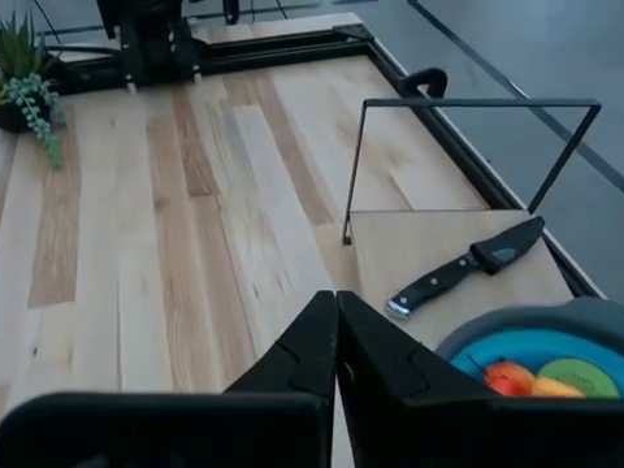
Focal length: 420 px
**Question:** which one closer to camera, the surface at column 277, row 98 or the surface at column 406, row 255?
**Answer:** The surface at column 406, row 255.

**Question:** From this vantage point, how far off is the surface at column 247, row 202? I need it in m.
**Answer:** Around 0.524 meters.

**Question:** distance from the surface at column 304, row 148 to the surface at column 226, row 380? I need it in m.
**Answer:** Around 0.340 meters.

